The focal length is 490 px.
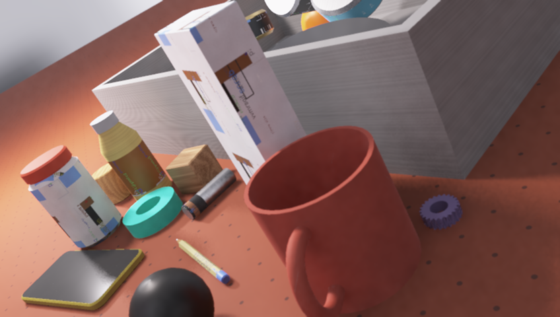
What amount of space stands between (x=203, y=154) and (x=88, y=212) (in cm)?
14.4

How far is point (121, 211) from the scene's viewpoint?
62.8 cm

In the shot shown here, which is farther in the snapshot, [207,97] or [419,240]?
[207,97]

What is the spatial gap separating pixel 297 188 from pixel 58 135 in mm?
1109

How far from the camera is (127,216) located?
21.72 inches

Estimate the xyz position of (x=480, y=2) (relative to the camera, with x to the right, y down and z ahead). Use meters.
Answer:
(0.147, -0.114, 0.362)

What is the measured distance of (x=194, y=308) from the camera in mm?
322

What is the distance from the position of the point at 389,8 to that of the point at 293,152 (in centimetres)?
53.1

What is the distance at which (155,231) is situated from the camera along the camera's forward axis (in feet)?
1.732

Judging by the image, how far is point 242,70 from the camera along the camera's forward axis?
341mm

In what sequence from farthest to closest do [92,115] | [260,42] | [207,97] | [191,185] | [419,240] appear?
[92,115] > [260,42] > [191,185] > [207,97] > [419,240]

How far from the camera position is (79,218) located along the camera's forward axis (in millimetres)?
553

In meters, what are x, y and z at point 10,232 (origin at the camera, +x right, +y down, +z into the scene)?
(-0.423, 0.116, 0.776)

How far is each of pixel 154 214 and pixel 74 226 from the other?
0.106 m

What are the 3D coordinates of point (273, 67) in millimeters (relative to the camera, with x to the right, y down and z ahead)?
(-6, -78, 428)

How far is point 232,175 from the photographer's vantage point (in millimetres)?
532

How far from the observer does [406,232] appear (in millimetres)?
304

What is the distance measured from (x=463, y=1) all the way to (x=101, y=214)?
0.435 meters

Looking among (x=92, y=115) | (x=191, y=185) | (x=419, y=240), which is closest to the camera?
(x=419, y=240)

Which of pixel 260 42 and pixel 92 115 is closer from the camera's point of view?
pixel 260 42

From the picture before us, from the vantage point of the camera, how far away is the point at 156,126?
27.29 inches

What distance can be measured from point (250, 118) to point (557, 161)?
20.9 cm
